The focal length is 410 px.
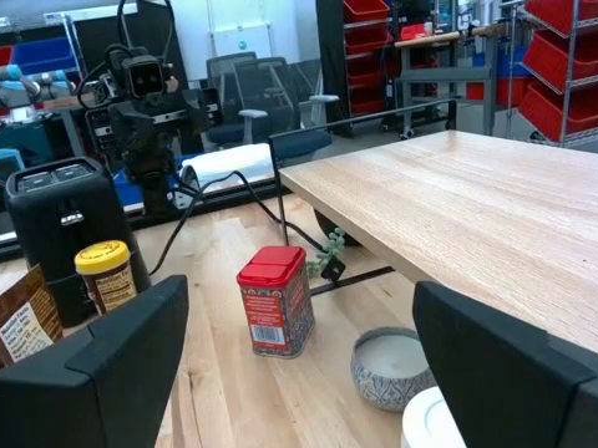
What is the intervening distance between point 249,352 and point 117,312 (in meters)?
0.31

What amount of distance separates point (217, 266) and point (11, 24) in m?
4.29

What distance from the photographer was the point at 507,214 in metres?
0.23

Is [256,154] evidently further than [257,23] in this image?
No

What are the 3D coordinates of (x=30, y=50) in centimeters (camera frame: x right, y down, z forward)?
(-234.7, -152.0, 332.3)

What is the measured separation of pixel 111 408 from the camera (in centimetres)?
6.1

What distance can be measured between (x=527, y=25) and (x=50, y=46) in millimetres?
3795

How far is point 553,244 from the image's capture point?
0.19m

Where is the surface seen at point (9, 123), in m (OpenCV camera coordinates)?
(-1.593, -0.552, 2.080)

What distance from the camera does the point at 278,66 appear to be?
136.33 inches

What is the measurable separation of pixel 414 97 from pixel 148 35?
269.1 centimetres

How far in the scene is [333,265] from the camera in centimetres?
47.1

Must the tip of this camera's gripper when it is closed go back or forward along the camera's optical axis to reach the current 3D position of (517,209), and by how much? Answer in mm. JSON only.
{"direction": "forward", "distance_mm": 124}

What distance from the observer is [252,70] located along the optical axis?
333.1 centimetres

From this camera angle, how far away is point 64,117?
7.288ft

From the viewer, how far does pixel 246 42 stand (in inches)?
174.54

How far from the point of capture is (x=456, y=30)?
3.37 metres

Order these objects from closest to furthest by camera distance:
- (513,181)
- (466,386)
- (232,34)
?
(466,386) < (513,181) < (232,34)

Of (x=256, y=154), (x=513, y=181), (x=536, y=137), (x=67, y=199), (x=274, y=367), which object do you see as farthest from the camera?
(x=536, y=137)

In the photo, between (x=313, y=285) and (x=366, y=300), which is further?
(x=313, y=285)

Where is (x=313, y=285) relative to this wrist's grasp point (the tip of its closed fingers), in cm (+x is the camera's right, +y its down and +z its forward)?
(1.4, 5.1, 35.5)

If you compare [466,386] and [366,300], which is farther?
[366,300]

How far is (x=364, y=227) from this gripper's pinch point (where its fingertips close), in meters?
0.14

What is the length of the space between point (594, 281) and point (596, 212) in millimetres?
74

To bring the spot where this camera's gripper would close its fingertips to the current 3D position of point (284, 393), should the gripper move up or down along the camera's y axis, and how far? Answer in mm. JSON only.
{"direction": "down", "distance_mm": 116}

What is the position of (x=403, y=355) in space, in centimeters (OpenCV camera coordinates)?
(7.5, 9.7, 30.2)

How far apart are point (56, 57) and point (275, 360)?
13.271 ft
